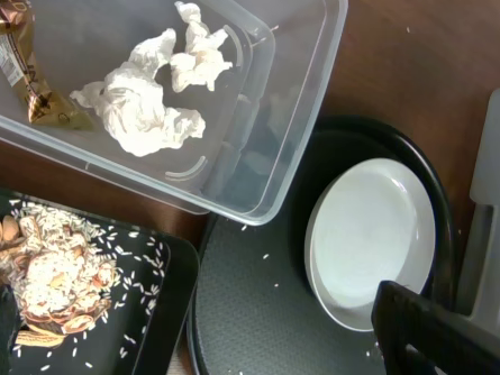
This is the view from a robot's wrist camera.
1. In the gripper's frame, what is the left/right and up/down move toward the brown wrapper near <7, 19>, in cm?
Left by 12.3 cm; up by 5.9 cm.
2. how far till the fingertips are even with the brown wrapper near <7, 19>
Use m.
0.182 m.
